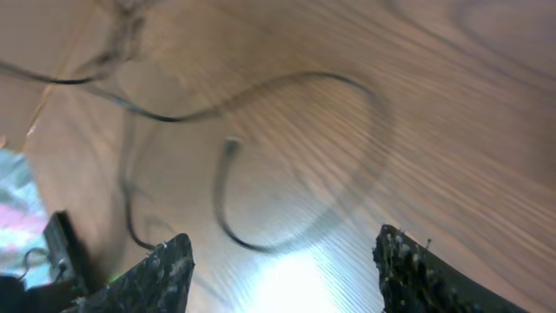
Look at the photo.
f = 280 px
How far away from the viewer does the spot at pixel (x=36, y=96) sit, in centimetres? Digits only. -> 77
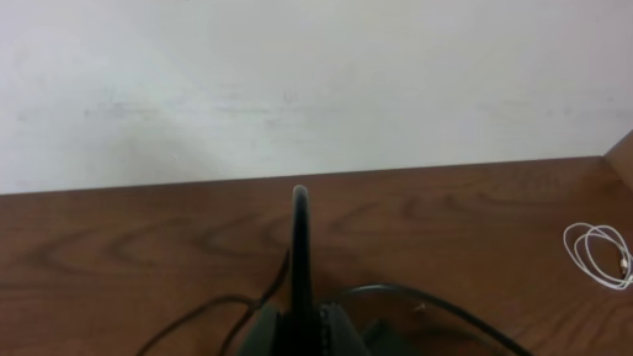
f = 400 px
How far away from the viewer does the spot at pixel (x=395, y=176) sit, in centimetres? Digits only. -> 72
